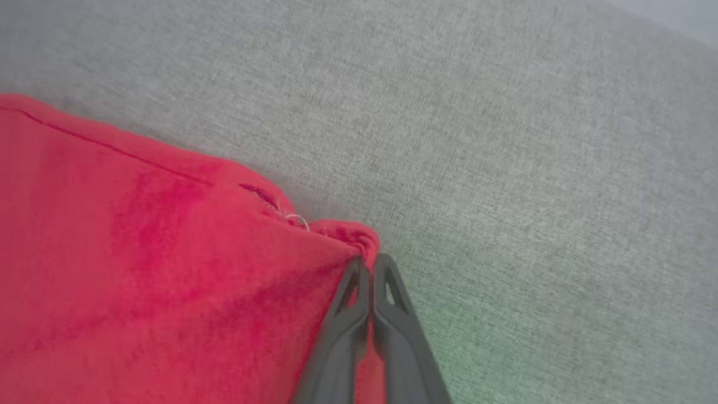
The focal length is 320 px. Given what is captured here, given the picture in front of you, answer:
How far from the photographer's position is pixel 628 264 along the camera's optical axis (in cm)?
12.7

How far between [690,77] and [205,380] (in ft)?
0.86

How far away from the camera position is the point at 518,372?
0.383ft

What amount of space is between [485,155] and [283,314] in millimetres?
104

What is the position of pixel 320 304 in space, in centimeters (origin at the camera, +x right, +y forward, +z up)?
(-1.3, 10.8, -3.5)

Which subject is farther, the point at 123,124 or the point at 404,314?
the point at 123,124

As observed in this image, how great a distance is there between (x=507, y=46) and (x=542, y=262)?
104 mm

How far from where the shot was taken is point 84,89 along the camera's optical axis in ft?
0.46

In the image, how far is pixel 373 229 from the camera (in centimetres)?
12.7

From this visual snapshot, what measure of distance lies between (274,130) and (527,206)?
112 millimetres

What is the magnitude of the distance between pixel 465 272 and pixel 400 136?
0.205 feet

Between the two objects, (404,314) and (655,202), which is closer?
(404,314)

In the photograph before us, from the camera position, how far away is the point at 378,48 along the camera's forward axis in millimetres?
150

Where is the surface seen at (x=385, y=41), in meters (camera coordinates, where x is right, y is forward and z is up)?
(0.013, 0.151, 0.076)

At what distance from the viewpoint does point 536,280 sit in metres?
0.12

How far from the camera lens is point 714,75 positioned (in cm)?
15.7

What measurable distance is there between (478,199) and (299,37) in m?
0.11

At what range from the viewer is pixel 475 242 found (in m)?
0.13

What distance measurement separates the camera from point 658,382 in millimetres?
118

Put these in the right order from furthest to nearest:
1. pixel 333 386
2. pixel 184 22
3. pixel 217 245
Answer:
1. pixel 184 22
2. pixel 217 245
3. pixel 333 386

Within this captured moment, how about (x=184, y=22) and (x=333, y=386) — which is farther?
(x=184, y=22)

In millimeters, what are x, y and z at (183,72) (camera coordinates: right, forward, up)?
(-78, 143, 58)

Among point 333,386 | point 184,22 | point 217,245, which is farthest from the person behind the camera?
point 184,22
